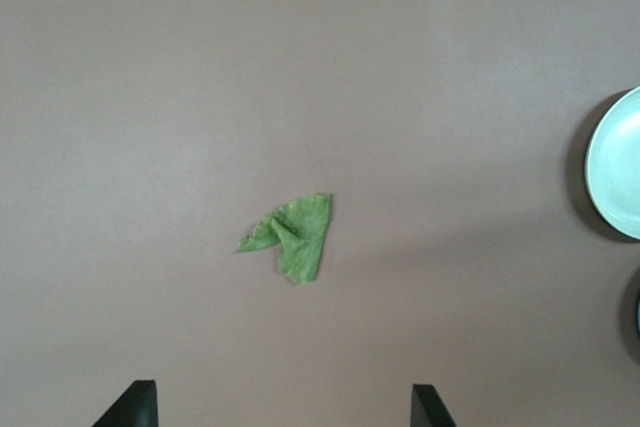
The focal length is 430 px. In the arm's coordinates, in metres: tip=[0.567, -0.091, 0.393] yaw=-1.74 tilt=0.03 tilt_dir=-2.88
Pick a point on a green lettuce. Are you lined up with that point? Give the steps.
Green lettuce: pixel (295, 235)
Where the gripper would land: (301, 257)
Offset right in the image: about -0.008 m
Offset up in the image: about 0.026 m
Image right, in the arm's axes = (cos(yaw), sin(yaw)) = (cos(-1.74), sin(-1.74)) = (-0.168, -0.986)
Image up, in the arm's axes = (-sin(yaw), cos(yaw)) = (0.986, -0.168)
Move = offset right * image right + offset up * image up = -0.008 * (-0.168, -0.986) + 0.026 * (0.986, -0.168) = (0.027, 0.004) m
Target = tip + move = (0.567, -0.091) + (0.027, 0.004) = (0.594, -0.087) m
Length of the move = sqrt(0.027^2 + 0.004^2) = 0.027 m
Lined up (within 0.02 m)? 0.027 >= 0.02, so no
